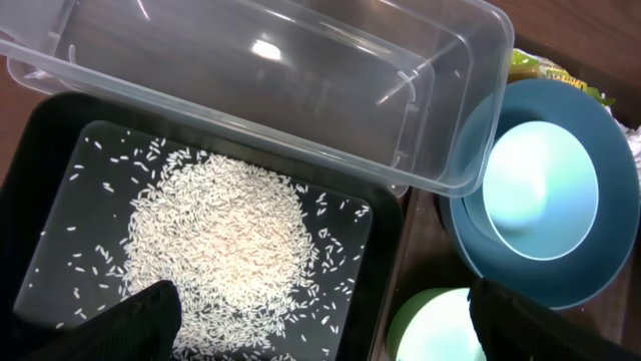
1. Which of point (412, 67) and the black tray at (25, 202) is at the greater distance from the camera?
point (412, 67)
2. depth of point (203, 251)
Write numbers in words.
two hundred sixty millimetres
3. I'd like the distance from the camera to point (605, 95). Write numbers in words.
three hundred sixty-three millimetres
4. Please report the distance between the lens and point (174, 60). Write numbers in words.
two hundred sixty-seven millimetres
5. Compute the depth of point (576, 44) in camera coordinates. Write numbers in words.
three hundred sixty-four millimetres
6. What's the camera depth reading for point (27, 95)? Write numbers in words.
two hundred forty-two millimetres
